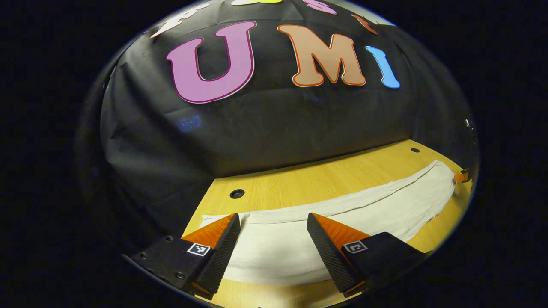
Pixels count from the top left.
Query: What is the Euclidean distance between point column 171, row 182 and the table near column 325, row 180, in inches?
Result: 23.7 in
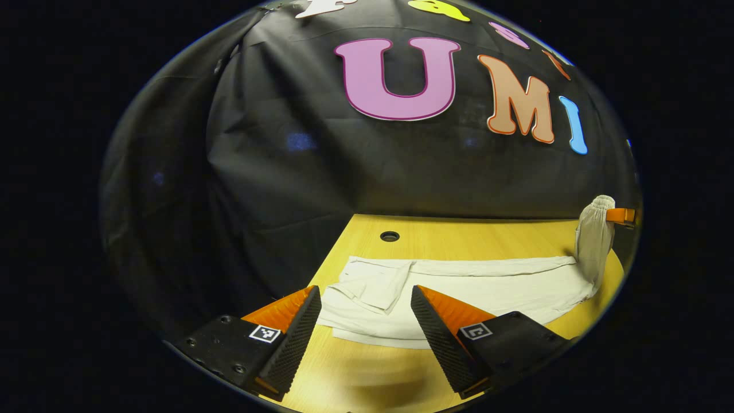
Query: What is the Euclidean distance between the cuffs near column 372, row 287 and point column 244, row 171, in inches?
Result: 21.0 in
